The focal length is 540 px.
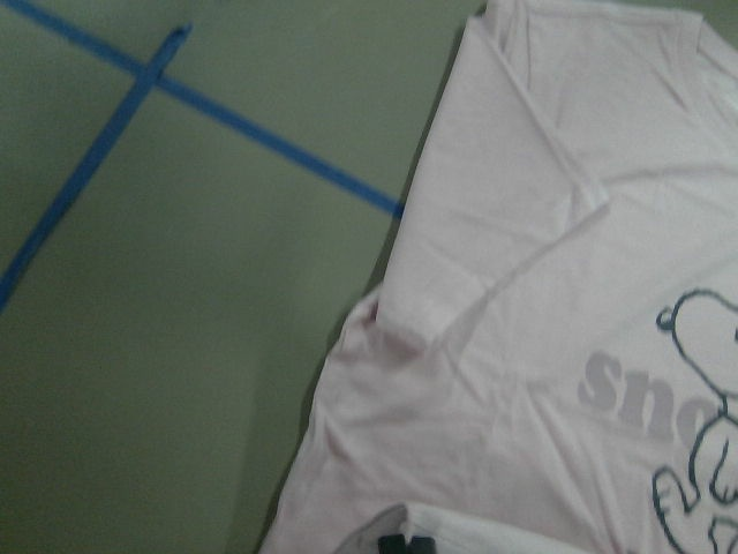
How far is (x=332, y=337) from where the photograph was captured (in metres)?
0.327

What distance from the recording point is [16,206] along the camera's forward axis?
31.5 cm

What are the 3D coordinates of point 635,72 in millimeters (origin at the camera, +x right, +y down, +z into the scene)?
(217, -170, 436)

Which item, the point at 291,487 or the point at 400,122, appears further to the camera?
the point at 400,122

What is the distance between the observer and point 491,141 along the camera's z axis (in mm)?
389

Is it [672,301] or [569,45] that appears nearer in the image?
[672,301]

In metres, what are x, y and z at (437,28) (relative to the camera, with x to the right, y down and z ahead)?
(0.052, -0.193, 0.412)

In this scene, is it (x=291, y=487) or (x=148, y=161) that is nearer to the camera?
(x=291, y=487)

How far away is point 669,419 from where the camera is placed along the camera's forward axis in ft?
1.147

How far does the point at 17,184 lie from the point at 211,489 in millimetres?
213

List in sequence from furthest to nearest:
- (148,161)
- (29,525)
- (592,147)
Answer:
1. (592,147)
2. (148,161)
3. (29,525)

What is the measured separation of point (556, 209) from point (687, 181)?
11.9 centimetres

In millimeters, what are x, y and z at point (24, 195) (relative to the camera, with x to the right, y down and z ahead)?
(-205, -50, 318)

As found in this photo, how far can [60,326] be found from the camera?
0.985 ft

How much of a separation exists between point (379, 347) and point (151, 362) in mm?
132

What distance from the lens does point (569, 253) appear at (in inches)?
14.72

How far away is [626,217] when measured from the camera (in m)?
0.392

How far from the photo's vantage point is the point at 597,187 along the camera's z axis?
394 millimetres

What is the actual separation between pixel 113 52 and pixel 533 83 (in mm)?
302

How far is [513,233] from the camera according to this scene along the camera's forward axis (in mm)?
370

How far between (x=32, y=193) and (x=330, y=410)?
0.718ft

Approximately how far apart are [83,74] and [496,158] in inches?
11.14

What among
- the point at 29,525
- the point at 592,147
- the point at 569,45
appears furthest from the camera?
the point at 569,45
